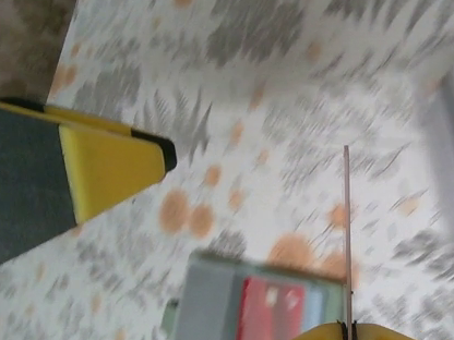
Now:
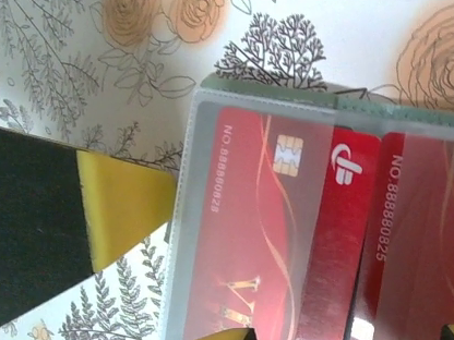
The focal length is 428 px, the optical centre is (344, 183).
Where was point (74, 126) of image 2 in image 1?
[139, 268]
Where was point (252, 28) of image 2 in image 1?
[221, 235]
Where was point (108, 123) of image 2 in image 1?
[156, 268]
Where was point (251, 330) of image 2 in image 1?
on the gripper
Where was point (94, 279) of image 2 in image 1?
out of view
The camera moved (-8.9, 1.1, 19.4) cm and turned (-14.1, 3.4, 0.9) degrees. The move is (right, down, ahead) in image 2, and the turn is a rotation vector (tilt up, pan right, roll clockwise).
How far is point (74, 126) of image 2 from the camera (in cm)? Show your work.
In image 1: (139, 268)
Lens distortion: small
Corrected for the turn = (139, 268) rotated by (14.1, -3.4, -0.9) degrees = (112, 166)
Disparity in y = 166 − 126 = 40 px
Pixels from centre = 166 − 183 = -17 px
Depth = (focal length × move down − pixels from centre × move ahead) / disparity = (428 × 1.1 − (-17) × 19.4) / 40 = (470.8 − (-329.8)) / 40 = 800.6 / 40 = 20.0 cm
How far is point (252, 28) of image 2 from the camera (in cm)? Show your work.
In image 1: (221, 235)
Lens distortion: small
Corrected for the turn = (221, 235) rotated by (14.1, -3.4, -0.9) degrees = (193, 131)
Disparity in y = 131 − 28 = 103 px
Pixels from centre = 131 − 183 = -52 px
Depth = (focal length × move down − pixels from centre × move ahead) / disparity = (428 × 1.1 − (-52) × 19.4) / 103 = (470.8 − (-1008.8)) / 103 = 1479.6 / 103 = 14.4 cm
